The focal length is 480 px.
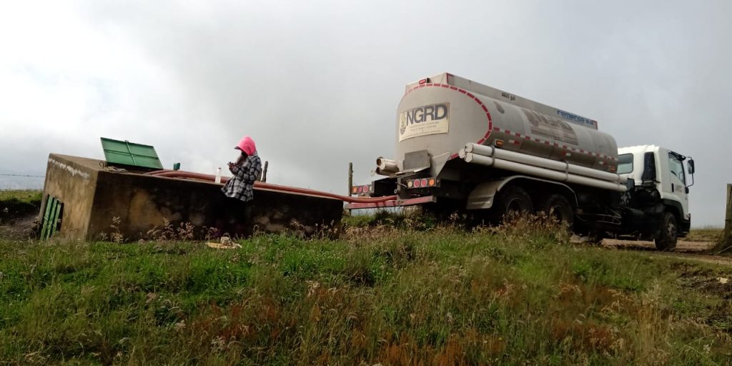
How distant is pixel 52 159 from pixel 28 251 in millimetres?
4474

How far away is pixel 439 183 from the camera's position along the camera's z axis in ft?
28.0

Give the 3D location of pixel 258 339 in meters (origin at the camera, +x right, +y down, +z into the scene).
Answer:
(-0.78, 1.14, 3.50)

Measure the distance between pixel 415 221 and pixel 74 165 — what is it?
18.3 feet

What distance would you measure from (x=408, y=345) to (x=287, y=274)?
1.56 m

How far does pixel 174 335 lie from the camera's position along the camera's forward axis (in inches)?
134

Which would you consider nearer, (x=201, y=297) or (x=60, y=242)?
(x=201, y=297)

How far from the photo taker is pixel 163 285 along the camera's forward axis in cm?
419

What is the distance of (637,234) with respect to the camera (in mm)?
12328

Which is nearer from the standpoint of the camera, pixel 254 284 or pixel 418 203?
pixel 254 284

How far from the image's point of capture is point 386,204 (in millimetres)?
9281

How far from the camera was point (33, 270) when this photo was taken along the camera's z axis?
13.8ft

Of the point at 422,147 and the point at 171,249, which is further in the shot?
the point at 422,147

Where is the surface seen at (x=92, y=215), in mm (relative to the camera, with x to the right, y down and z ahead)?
(-3533, 420, 6234)

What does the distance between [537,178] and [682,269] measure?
3277 mm

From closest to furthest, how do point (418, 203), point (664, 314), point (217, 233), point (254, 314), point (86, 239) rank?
point (254, 314) < point (664, 314) < point (86, 239) < point (217, 233) < point (418, 203)

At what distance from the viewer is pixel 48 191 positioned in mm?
8609

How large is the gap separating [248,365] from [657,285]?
427 cm

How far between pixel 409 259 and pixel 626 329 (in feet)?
7.38

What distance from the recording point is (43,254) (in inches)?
184

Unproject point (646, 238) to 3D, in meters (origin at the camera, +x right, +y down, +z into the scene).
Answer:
(7.14, 1.41, 12.28)

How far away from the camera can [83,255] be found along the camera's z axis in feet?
15.2

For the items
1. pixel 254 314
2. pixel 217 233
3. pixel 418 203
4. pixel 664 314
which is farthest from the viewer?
pixel 418 203
